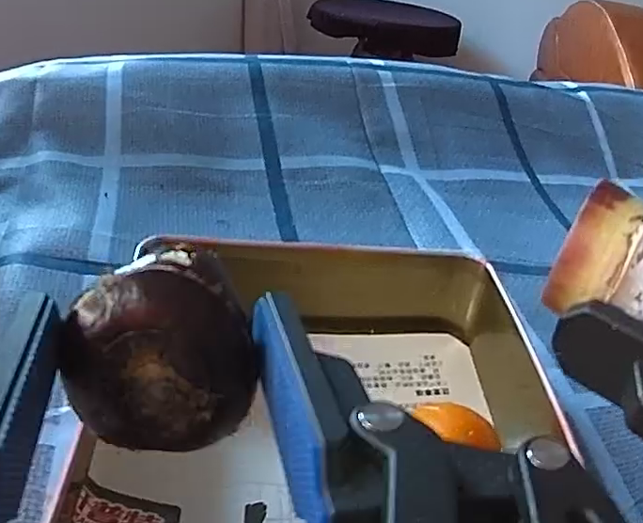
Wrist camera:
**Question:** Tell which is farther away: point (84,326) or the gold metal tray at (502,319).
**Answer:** It's the gold metal tray at (502,319).

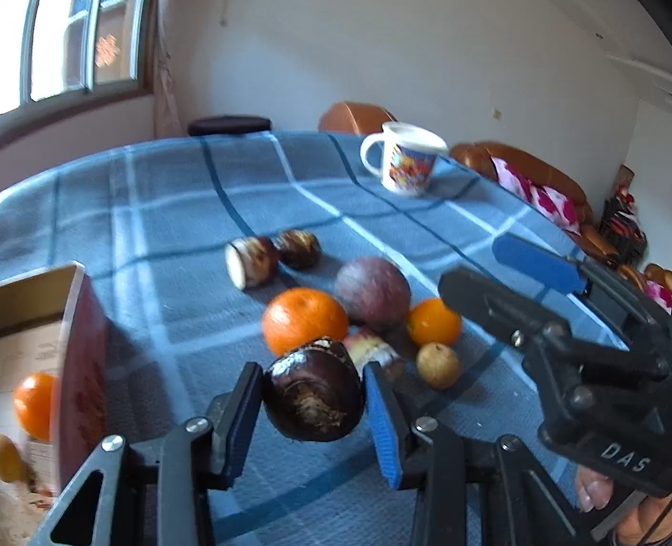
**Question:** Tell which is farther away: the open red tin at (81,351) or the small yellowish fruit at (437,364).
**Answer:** It's the small yellowish fruit.

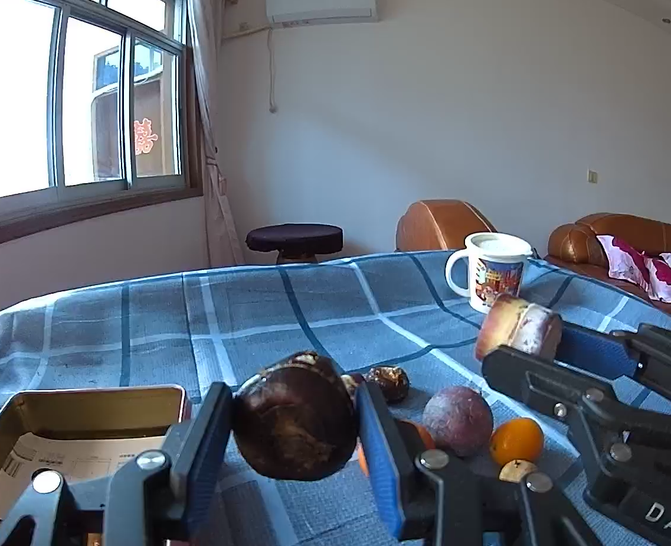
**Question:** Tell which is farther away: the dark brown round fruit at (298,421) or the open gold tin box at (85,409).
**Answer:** It's the open gold tin box.

